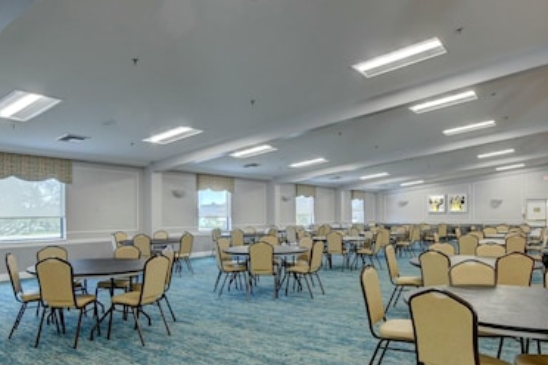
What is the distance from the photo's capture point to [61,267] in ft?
11.3

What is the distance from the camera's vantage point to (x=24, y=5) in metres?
2.69

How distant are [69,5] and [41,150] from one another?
5.76 m

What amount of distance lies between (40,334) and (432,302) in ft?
12.3

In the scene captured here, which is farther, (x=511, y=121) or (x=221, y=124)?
(x=511, y=121)

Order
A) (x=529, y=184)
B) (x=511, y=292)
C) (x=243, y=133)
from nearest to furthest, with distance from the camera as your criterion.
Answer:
(x=511, y=292) < (x=243, y=133) < (x=529, y=184)

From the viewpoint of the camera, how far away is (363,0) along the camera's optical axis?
3320 millimetres

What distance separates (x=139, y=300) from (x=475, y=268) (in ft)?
9.91

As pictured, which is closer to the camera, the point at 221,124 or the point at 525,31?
the point at 525,31

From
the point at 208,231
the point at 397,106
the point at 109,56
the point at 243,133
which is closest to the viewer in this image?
the point at 109,56

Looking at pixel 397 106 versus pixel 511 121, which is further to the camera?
pixel 511 121

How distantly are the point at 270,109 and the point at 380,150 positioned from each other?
5191 mm

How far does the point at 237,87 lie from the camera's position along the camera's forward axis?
203 inches

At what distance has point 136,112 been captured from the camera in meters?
5.85

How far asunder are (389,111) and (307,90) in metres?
2.17

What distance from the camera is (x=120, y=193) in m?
9.77

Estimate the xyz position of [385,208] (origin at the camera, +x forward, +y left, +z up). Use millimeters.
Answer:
(20196, -5623, -1359)

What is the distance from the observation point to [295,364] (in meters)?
3.07

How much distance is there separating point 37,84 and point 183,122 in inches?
93.4

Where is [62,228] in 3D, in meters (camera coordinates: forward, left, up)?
(8.65, 4.60, -1.03)

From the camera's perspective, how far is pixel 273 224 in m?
13.7

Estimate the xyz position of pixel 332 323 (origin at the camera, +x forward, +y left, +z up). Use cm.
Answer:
(427, -64, -155)

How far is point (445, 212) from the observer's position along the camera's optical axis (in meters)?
18.0
